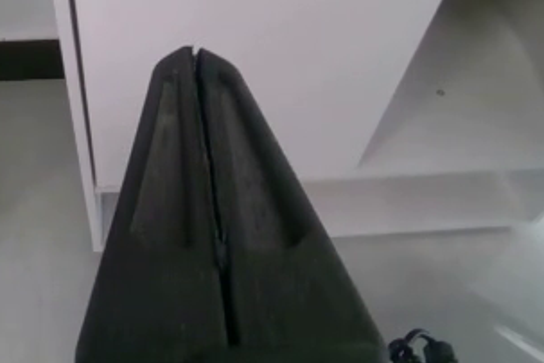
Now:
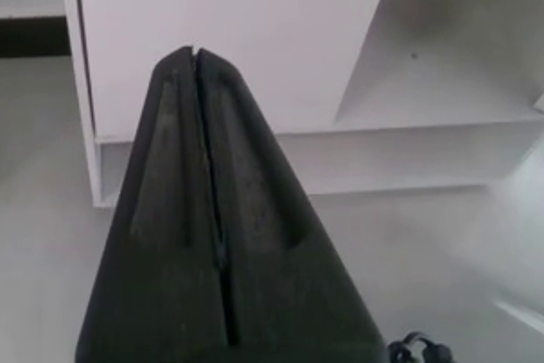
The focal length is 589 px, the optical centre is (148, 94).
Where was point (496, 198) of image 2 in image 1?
[521, 239]
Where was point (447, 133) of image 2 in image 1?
[475, 174]
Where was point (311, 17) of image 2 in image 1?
[341, 67]
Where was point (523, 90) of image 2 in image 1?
out of view
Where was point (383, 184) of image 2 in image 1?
[405, 228]
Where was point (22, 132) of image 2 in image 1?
[17, 164]
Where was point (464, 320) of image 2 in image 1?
out of view
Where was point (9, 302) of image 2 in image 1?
[3, 360]
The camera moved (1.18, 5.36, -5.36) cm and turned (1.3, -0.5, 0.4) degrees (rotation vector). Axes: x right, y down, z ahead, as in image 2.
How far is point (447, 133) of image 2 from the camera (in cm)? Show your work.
In image 1: (475, 174)
Lens distortion: small
Without the rotation = (475, 174) rotated by (-1.3, 0.5, -0.4) degrees = (483, 186)
Shift in y = 186 - 133 = 53 px
Pixels from centre = 186 - 94 = 92 px
Depth = (focal length * move down - pixels from centre * move ahead) / shift = (589 * 5.36 - 92 * (-5.36)) / 53 = (3157.04 - (-493.12)) / 53 = 3650.16 / 53 = 68.9 cm
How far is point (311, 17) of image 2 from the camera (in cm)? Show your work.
In image 1: (341, 67)
Lens distortion: small
Without the rotation = (341, 67) rotated by (-1.3, 0.5, -0.4) degrees = (346, 79)
Shift in y = 79 - 17 = 62 px
Pixels from centre = 79 - 94 = -15 px
Depth = (focal length * move down - pixels from centre * move ahead) / shift = (589 * 5.36 - (-15) * (-5.36)) / 62 = (3157.04 - 80.4) / 62 = 3076.64 / 62 = 49.6 cm
